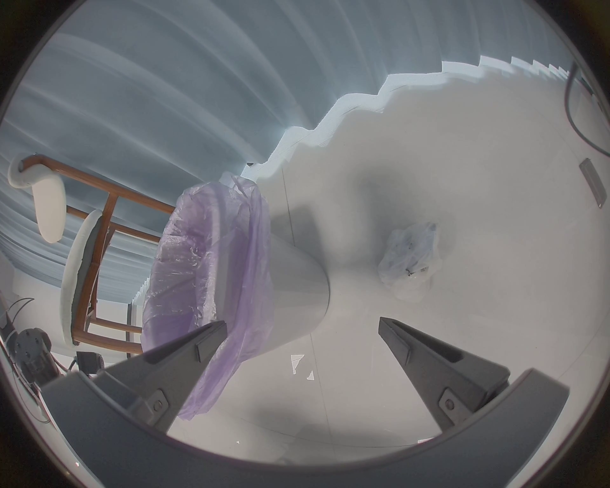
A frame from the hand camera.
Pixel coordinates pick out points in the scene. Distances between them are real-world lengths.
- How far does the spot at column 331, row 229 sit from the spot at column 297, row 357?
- approximately 27.3 centimetres
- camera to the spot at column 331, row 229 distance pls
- approximately 33.8 centimetres
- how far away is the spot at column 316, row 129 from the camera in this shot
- approximately 46.0 centimetres
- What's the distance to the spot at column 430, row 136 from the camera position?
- approximately 27.0 centimetres
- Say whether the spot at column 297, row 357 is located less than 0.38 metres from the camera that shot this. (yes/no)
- yes
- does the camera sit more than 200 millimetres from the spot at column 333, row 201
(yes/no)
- yes
